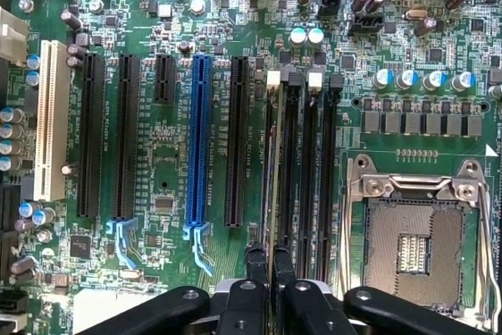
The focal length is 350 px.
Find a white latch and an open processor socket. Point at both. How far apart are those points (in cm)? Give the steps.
White latch: pixel (272, 79), depth ≈ 17.3 cm
Open processor socket: pixel (418, 246), depth ≈ 18.3 cm
Gap in the image plane ≈ 11.5 cm
Depth gap = 18.3 - 17.3 = 1.0 cm
Total distance = √(gap in the image plane² + depth gap²) = √(11.5² + 1.0²) = 11.5 cm
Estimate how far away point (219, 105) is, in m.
0.193
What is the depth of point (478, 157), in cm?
18.3
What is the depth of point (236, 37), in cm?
19.3
